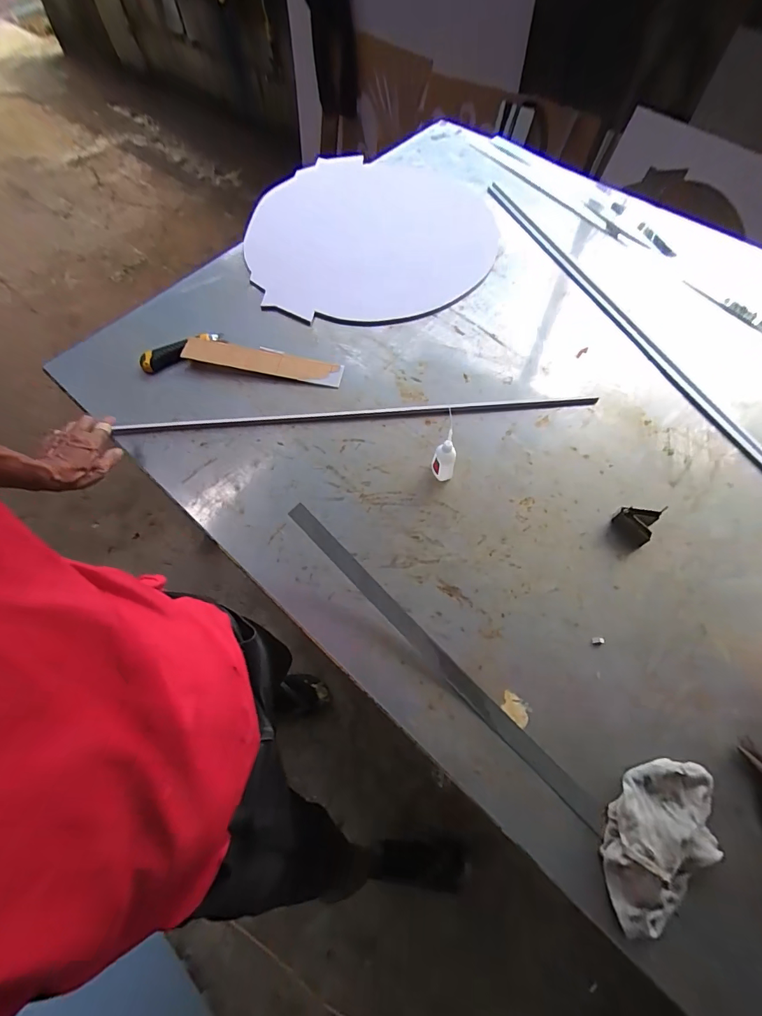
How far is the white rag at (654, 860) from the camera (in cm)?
48.4
